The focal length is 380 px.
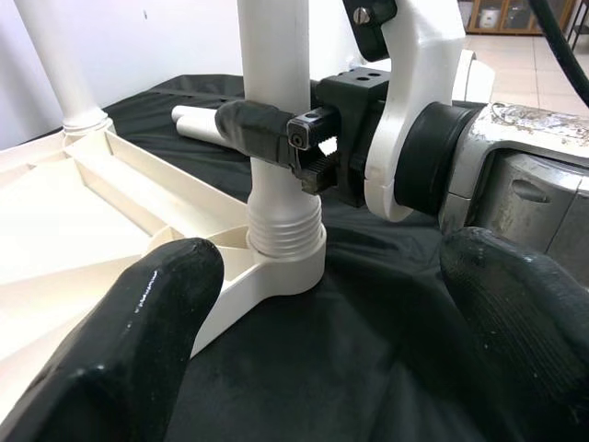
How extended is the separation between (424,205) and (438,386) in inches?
4.32

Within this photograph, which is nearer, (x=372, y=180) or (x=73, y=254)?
(x=372, y=180)

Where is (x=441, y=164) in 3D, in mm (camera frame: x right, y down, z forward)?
(51, -22, 134)

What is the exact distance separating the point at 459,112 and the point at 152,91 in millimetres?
592

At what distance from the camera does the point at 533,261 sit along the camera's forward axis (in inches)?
2.80

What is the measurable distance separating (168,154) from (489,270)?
0.410 metres

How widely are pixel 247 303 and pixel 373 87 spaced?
14.6 centimetres

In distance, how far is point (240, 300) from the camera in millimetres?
224

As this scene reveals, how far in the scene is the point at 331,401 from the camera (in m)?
0.190

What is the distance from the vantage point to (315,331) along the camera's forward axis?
8.89 inches

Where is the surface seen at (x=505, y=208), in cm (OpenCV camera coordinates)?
(6.9, -0.5, 12.3)

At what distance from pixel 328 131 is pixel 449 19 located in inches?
2.33

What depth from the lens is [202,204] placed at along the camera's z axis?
1.044 ft

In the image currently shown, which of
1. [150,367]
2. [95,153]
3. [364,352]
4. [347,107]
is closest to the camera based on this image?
[150,367]

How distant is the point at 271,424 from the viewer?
18.2 centimetres

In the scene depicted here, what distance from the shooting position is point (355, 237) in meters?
0.289

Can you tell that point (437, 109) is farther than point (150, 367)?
Yes

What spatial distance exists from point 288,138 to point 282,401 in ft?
0.433

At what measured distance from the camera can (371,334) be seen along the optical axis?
222 mm

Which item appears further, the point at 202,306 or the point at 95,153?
the point at 95,153

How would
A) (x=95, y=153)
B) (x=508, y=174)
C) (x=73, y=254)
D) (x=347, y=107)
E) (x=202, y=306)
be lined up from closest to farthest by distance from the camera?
1. (x=202, y=306)
2. (x=508, y=174)
3. (x=347, y=107)
4. (x=73, y=254)
5. (x=95, y=153)

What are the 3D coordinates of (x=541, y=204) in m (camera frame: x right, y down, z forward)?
(0.074, -0.006, 0.112)

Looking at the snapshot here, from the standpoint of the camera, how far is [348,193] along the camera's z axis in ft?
0.576
